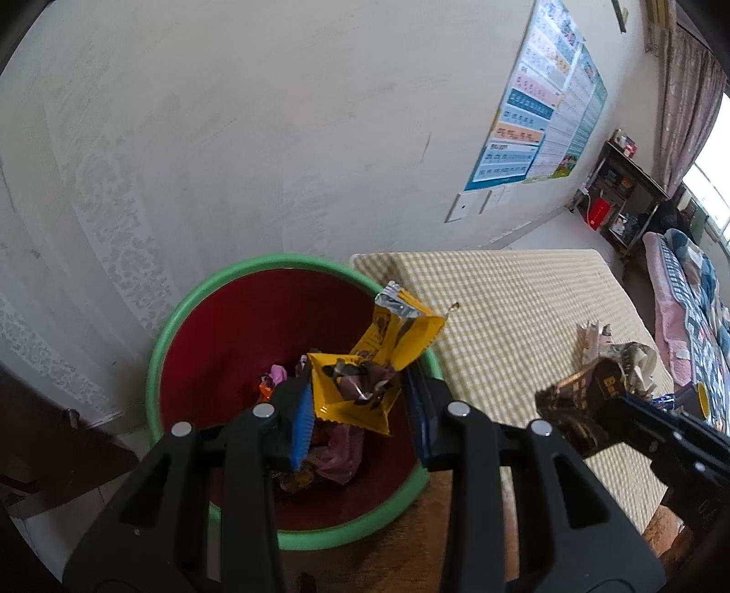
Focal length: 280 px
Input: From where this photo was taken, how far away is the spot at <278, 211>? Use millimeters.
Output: 366 mm
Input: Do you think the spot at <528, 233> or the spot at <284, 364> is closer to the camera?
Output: the spot at <284, 364>
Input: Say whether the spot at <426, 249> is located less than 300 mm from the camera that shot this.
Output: no
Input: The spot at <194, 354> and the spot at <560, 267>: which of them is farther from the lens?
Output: the spot at <560, 267>
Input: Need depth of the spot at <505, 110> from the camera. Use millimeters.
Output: 475 mm
